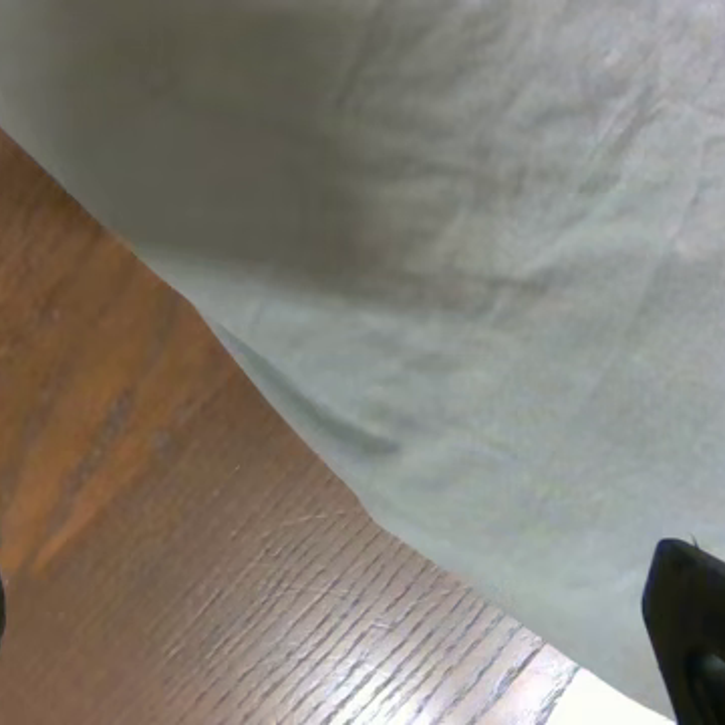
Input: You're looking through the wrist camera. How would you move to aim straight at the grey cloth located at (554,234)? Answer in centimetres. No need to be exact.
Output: 7 to the right / 3 up
